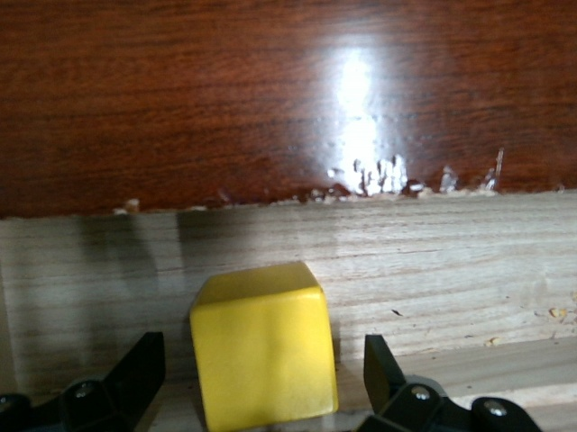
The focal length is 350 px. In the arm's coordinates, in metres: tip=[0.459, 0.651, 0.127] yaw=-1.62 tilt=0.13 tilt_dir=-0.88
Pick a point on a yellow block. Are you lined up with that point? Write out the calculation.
Yellow block: pixel (261, 328)
Where the gripper would land: (267, 344)
Gap right in the picture ≈ -0.004 m
Gap up in the picture ≈ 0.021 m
Picture right, in the arm's axes = (cos(yaw), sin(yaw)) = (cos(-1.62), sin(-1.62)) = (-0.049, -0.999)
Picture up, in the arm's axes = (-sin(yaw), cos(yaw)) = (0.999, -0.049)
Move = gap right · picture right + gap up · picture up = -0.004 · (-0.049, -0.999) + 0.021 · (0.999, -0.049) = (0.021, 0.003) m
Target = tip + move = (0.459, 0.651) + (0.021, 0.003) = (0.480, 0.654) m
Length of the move = √(0.021² + 0.003²) = 0.021 m
Lined up (within 0.02 m)? 0.021 ≥ 0.02, so no
